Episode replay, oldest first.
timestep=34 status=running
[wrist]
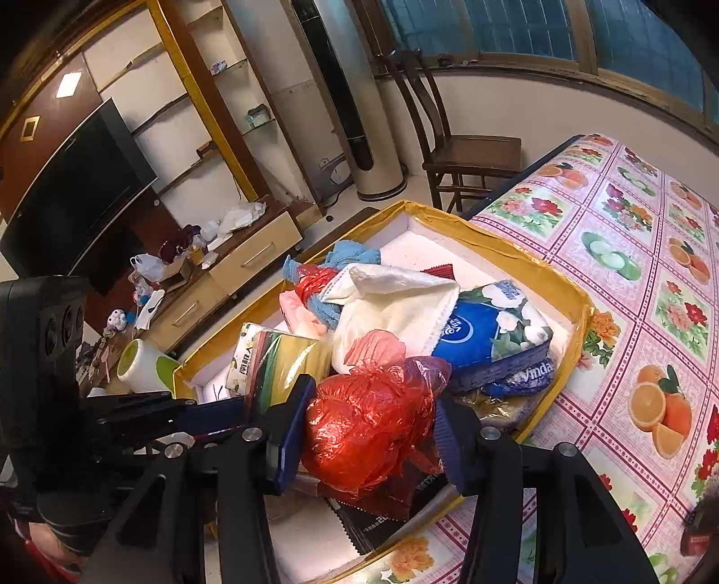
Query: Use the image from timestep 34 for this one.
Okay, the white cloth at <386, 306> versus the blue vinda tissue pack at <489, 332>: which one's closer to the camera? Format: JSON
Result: {"result": "blue vinda tissue pack"}
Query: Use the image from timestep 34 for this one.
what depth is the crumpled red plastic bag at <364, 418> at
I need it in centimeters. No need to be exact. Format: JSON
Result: {"result_cm": 9}
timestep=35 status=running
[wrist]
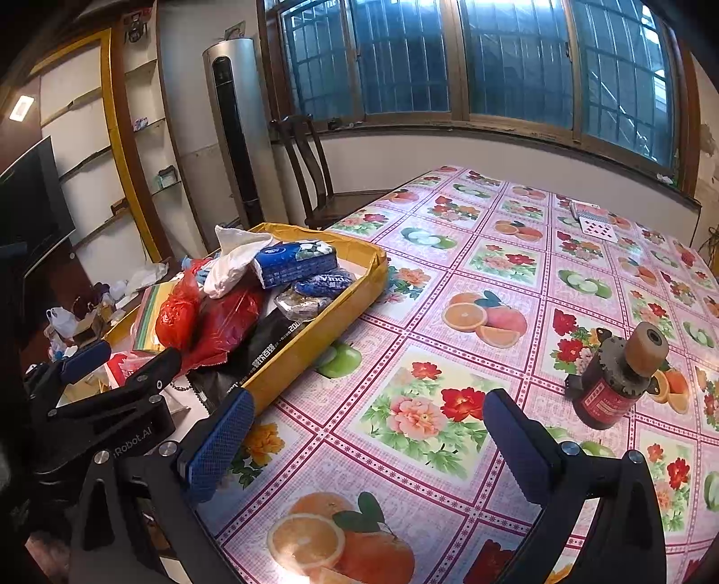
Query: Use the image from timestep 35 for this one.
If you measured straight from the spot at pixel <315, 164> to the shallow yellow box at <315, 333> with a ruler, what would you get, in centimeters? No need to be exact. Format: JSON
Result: {"result_cm": 128}
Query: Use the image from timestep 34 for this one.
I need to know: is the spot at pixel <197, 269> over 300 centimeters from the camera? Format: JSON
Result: {"result": false}
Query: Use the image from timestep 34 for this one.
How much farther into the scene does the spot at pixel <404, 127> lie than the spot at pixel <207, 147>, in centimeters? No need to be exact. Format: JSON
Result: {"result_cm": 36}
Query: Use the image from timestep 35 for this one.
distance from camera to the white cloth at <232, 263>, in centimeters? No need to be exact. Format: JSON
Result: {"result_cm": 23}
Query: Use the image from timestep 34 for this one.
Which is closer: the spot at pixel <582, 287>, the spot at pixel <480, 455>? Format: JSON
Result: {"result": "spot at pixel <480, 455>"}
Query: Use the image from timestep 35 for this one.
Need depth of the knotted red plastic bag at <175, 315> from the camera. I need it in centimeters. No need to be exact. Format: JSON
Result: {"result_cm": 20}
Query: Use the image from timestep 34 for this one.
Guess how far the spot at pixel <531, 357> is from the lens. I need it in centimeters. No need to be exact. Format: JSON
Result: {"result_cm": 12}
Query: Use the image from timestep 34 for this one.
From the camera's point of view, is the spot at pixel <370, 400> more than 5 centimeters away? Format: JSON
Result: {"result": true}
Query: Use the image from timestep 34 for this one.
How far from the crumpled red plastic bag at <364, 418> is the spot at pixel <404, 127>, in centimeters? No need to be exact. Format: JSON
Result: {"result_cm": 199}
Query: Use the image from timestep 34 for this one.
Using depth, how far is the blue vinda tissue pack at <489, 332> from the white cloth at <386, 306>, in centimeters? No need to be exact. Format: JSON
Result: {"result_cm": 6}
